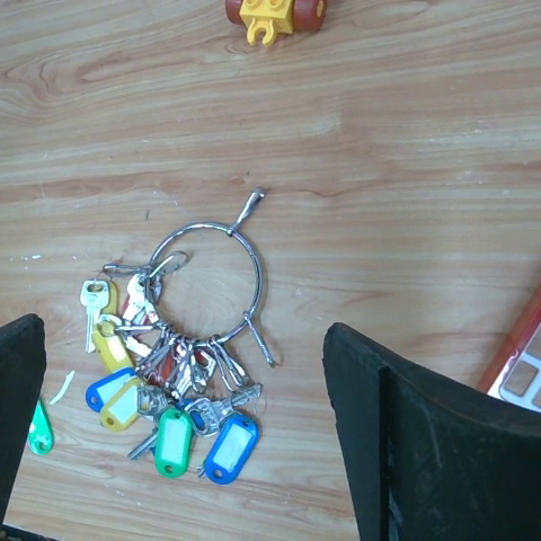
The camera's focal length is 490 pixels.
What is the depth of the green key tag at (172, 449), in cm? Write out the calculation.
Actual size ≈ 4.7 cm
Edges: (168, 477), (178, 410)
Size in the image = √((178 − 168)² + (477 − 410)²) = 68 px
Depth = focal length × actual size ÷ size in the image = 490 × 4.7 ÷ 68 = 33.9 cm
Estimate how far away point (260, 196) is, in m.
0.316
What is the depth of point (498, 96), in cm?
26.8
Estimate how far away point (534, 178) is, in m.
0.257
